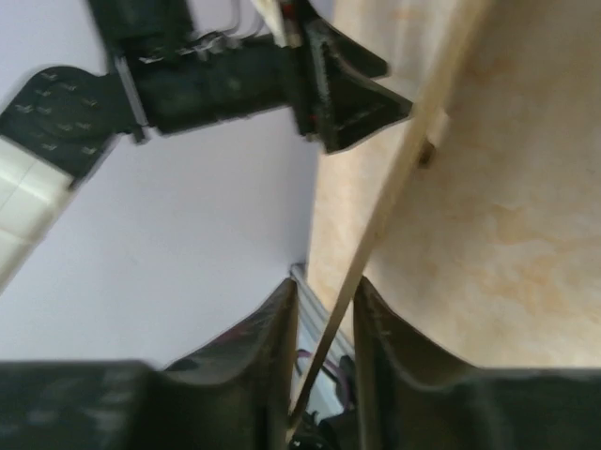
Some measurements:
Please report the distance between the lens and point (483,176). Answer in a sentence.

The distance from the camera to point (483,176) is 287 millimetres.

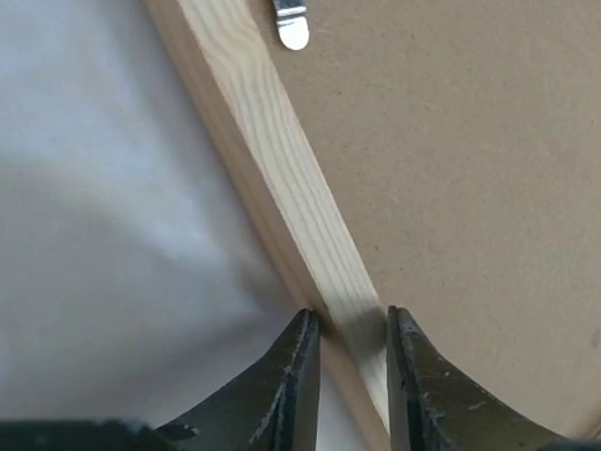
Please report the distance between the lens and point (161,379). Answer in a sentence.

The distance from the camera to point (161,379) is 141 millimetres.

